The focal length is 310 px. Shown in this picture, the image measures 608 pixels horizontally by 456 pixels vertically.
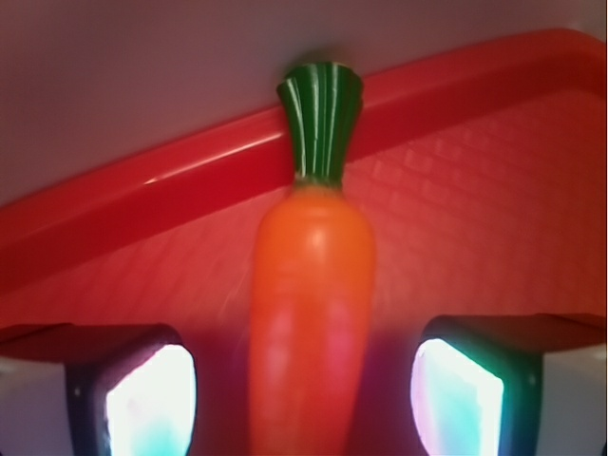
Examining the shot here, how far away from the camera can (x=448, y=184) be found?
0.12 meters

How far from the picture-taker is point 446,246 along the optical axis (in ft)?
0.37

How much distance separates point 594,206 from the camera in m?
0.11

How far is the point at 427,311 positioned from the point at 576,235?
6.9 centimetres

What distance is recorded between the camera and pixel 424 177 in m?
0.12

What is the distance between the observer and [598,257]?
110mm

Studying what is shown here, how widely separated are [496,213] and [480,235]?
0.01 metres

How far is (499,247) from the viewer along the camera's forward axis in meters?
0.11

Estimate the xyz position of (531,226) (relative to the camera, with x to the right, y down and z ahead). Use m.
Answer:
(0.092, -0.002, 0.113)

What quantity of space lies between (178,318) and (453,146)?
0.12m

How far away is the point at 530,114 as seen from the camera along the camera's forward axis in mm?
122

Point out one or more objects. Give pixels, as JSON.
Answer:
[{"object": "carrot", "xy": [311, 313]}]

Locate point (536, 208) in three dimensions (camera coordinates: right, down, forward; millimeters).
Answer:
(96, -9, 115)

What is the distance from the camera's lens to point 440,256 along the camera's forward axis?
111 millimetres
